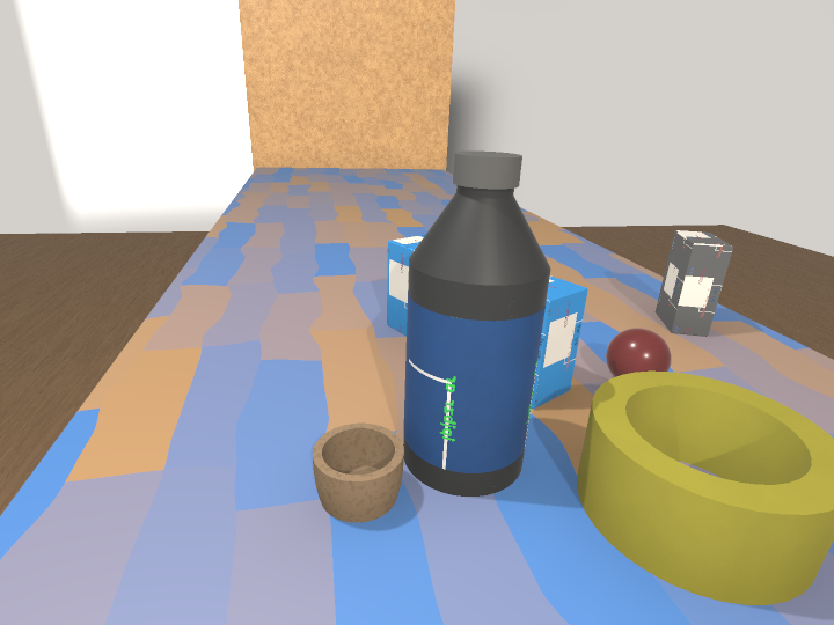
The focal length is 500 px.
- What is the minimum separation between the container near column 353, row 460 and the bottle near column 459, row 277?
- 0.9 cm
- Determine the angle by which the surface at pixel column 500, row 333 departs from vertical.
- 0 degrees
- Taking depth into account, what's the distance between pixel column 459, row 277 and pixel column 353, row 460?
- 11.9 cm
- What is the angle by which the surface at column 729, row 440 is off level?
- 90 degrees
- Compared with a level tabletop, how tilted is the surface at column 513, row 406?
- 90 degrees
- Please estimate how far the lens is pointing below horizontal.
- 23 degrees
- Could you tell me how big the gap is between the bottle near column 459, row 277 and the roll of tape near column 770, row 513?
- 2.9 cm
